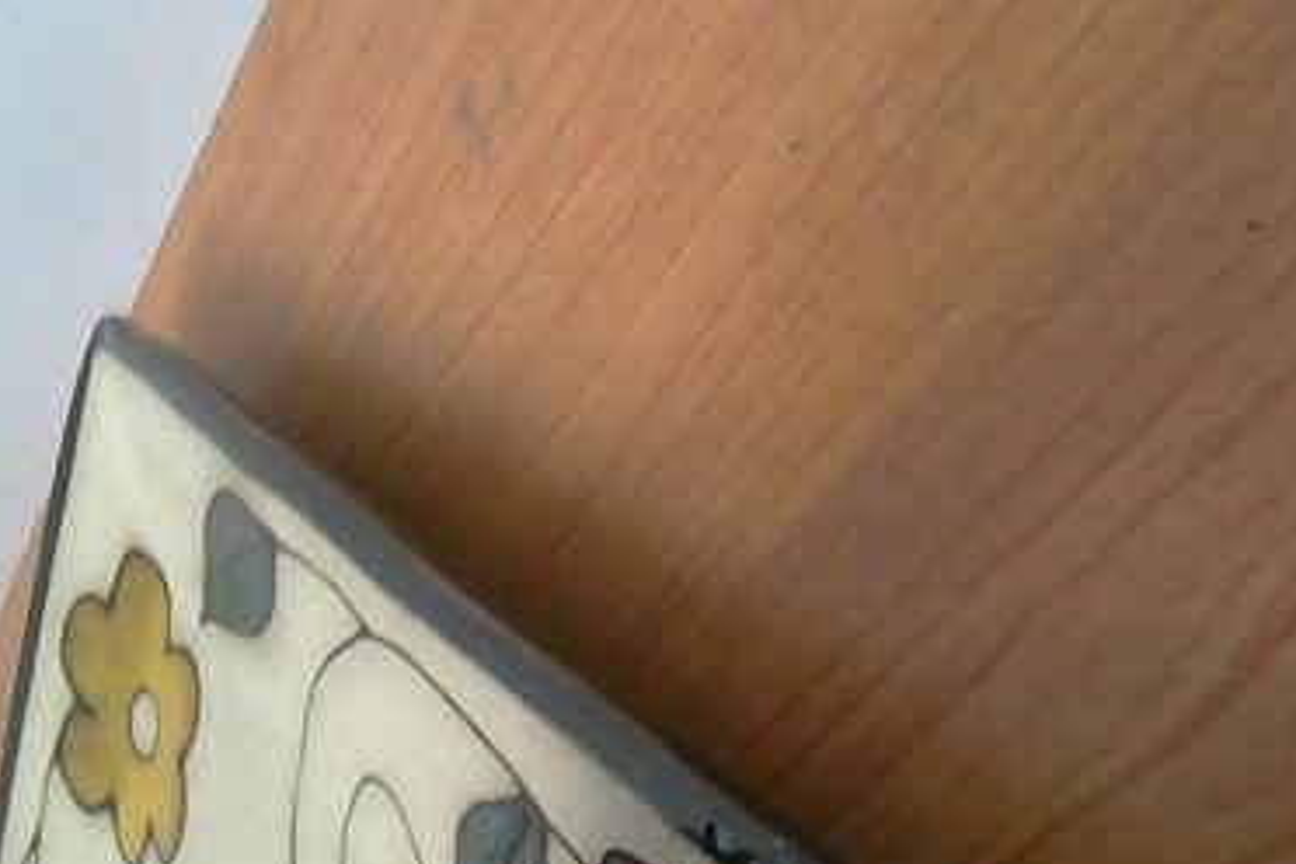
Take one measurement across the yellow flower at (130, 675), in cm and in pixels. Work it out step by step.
True size ≈ 4.7 cm
Opposite edges: (120, 851), (137, 552)
Size in pixels = √((137 − 120)² + (851 − 552)²) = 299 px
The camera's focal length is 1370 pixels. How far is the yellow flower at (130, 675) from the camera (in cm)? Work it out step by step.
Depth = focal length × true size / size in pixels = 1370 × 4.7 / 299 = 21.5 cm
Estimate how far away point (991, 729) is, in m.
0.102
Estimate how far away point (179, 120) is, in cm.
23.9
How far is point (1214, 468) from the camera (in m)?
0.090
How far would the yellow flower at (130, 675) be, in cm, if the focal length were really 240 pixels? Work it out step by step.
Depth = focal length × true size / size in pixels = 240 × 4.7 / 299 = 3.8 cm
